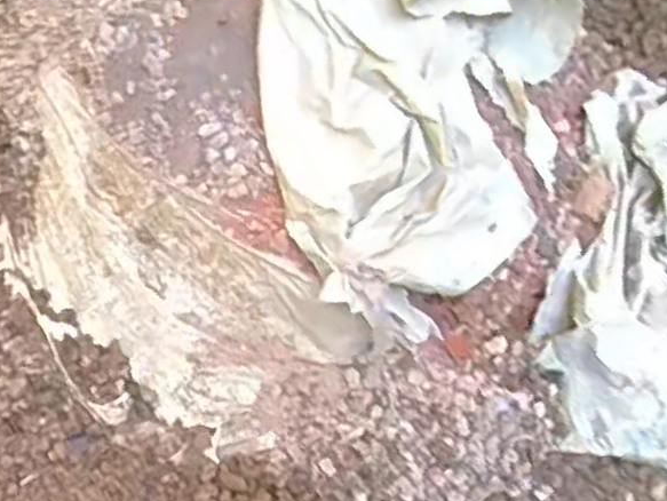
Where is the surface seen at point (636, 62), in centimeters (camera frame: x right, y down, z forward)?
(65.9, -41.3, 183.5)

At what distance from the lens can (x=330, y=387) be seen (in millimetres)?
1423

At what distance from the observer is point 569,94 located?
1616mm

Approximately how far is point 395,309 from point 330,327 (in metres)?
0.133

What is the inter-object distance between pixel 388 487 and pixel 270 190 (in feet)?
1.825

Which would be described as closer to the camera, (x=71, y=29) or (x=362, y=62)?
(x=362, y=62)

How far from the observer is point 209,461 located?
1373 mm

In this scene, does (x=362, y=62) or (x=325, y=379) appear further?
(x=325, y=379)

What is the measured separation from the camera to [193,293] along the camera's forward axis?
139.9 cm

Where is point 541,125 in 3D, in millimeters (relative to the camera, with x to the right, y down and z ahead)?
(376, -229, 1511)

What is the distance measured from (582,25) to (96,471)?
1.391 m

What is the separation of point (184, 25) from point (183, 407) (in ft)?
2.236

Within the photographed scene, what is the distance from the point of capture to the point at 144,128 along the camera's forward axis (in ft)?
4.519

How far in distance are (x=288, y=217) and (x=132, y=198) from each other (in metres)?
0.303

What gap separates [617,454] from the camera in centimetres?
134.0

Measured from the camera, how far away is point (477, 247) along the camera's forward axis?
4.594 ft

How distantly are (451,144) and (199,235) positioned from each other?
457 millimetres

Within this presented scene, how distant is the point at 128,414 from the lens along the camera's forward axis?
139.1cm

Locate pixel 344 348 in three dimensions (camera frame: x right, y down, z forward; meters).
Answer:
(0.018, 0.172, 1.421)

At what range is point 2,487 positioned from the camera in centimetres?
135.2
